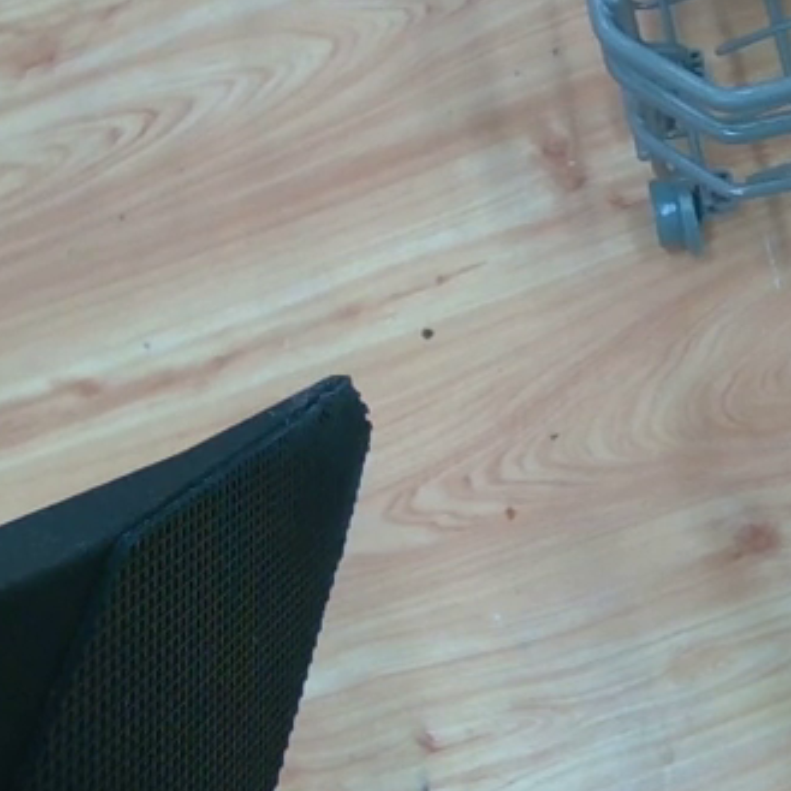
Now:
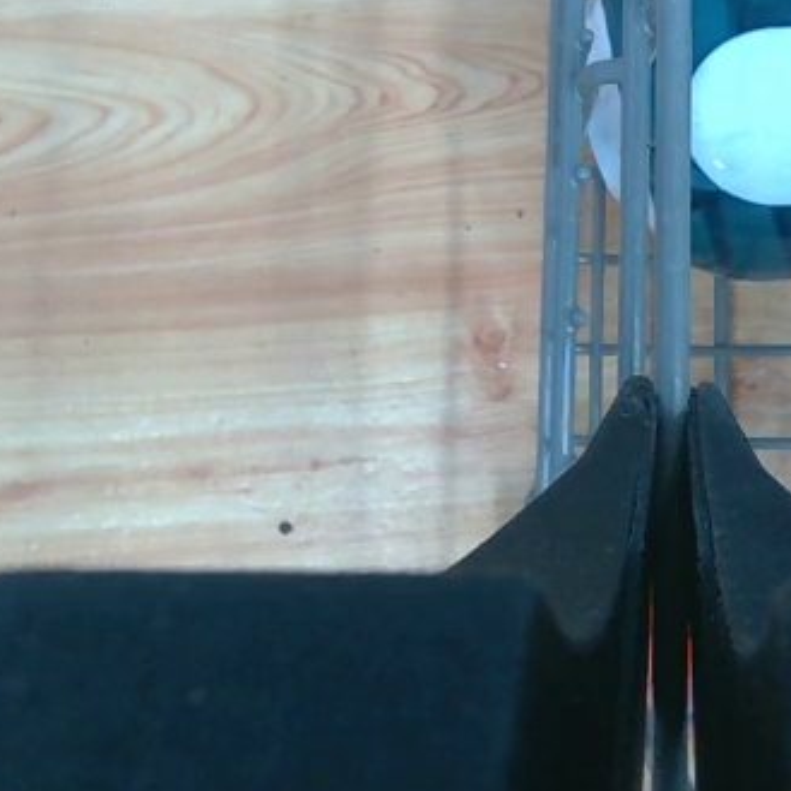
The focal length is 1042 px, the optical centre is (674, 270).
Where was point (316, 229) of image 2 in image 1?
[400, 112]
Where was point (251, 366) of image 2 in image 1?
[374, 223]
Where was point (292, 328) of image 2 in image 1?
[399, 186]
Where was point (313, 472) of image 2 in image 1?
[440, 286]
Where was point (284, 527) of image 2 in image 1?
[427, 333]
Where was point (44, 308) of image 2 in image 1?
[214, 228]
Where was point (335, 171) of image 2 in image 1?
[405, 69]
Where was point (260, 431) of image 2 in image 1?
[392, 267]
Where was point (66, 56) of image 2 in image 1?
[196, 57]
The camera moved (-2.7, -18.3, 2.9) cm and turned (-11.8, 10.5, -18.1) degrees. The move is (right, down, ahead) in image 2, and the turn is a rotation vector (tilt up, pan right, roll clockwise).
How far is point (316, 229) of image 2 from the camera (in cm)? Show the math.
Same point in image 1: (400, 112)
Lens distortion: small
Without the rotation = (400, 112) rotated by (11.8, -10.5, 18.1) degrees = (269, -256)
Disparity in y = -256 - 229 = -485 px
Pixels from centre = -256 - 270 = -526 px
Depth = (focal length × move down - pixels from centre × move ahead) / disparity = (1042 × (-18.3) - (-526) × 2.9) / (-485) = (-19068.6 - (-1525.4)) / (-485) = -17543.2 / (-485) = 36.2 cm
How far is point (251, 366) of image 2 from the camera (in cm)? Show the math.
Same point in image 1: (374, 223)
Lens distortion: small
Without the rotation = (374, 223) rotated by (11.8, -10.5, 18.1) degrees = (208, -142)
Disparity in y = -142 - 366 = -508 px
Pixels from centre = -142 - 270 = -412 px
Depth = (focal length × move down - pixels from centre × move ahead) / disparity = (1042 × (-18.3) - (-412) × 2.9) / (-508) = (-19068.6 - (-1194.8)) / (-508) = -17873.8 / (-508) = 35.2 cm
